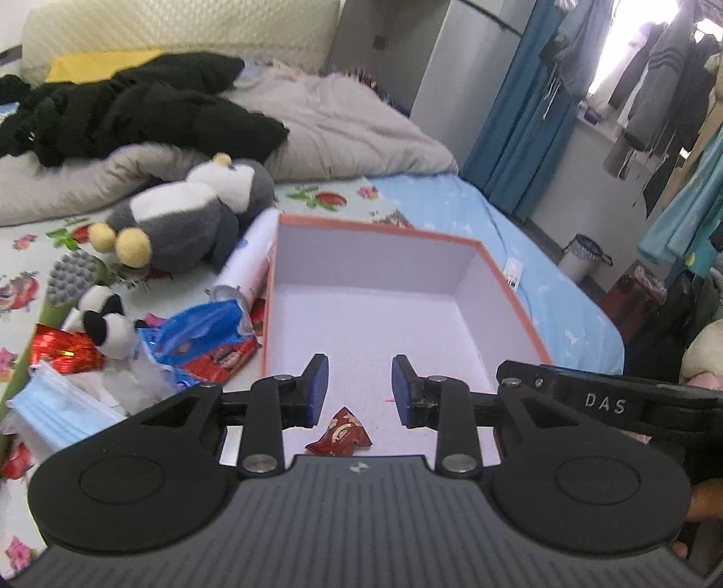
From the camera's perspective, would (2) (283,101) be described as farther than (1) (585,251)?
No

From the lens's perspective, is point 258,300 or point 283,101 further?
point 283,101

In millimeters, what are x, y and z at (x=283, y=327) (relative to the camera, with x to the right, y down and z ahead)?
(-101, 56, 433)

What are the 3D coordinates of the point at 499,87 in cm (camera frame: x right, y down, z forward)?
(98.4, -140.3, 195.7)

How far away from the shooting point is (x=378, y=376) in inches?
16.37

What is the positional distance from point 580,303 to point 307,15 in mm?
1917

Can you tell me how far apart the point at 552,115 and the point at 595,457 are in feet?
7.645

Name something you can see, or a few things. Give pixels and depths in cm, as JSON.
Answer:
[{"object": "red wrapper", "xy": [340, 432], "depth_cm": 32.0}, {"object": "box", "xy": [506, 290], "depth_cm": 42.6}]

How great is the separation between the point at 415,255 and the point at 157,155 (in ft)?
1.639

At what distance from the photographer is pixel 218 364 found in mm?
354

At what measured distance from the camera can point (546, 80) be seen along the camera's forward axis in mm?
1643

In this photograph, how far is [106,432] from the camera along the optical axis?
0.056 m

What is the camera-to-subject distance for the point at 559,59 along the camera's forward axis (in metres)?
0.996

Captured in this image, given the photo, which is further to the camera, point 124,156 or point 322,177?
point 322,177

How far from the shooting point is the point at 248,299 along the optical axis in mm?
406

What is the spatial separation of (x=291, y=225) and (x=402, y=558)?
0.417 metres

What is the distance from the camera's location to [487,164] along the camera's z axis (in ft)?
7.564

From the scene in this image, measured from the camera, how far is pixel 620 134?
43.03 inches
